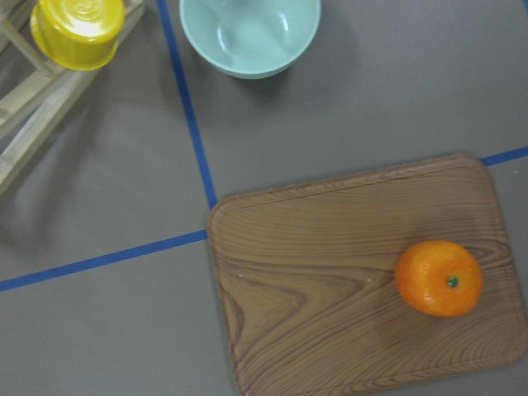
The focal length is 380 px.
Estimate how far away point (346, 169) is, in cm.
40.5
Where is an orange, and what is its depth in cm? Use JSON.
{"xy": [439, 278], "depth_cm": 35.0}
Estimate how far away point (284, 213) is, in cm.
39.3
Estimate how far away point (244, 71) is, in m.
0.37
